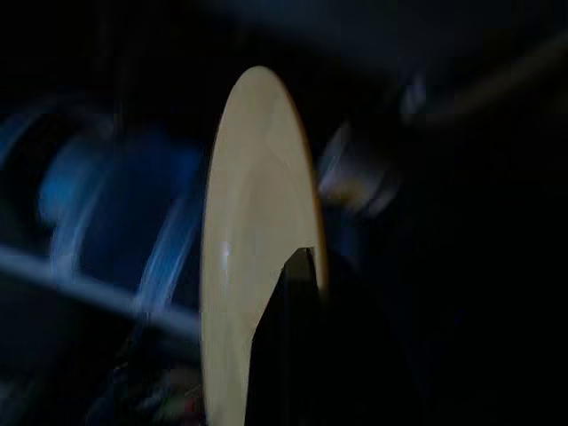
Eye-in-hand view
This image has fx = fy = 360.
Which is the more faraway one, the spot at (264, 163) or the spot at (229, 313)?
the spot at (229, 313)
Say how far the spot at (337, 192) is from the spot at (357, 176). Say it as you would aloud.
one inch
Is the spot at (270, 207) less than 9 inches out from the lens?
yes
